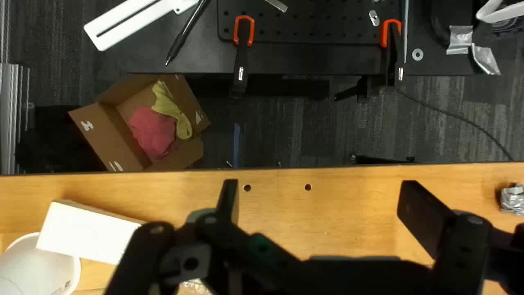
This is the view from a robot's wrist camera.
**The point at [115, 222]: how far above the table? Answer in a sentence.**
Its height is 2.1 cm.

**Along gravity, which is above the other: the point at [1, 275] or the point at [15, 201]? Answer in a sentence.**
The point at [1, 275] is higher.

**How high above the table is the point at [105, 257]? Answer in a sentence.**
It's 2.0 cm up.

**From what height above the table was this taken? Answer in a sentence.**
The camera is at 38.8 cm.

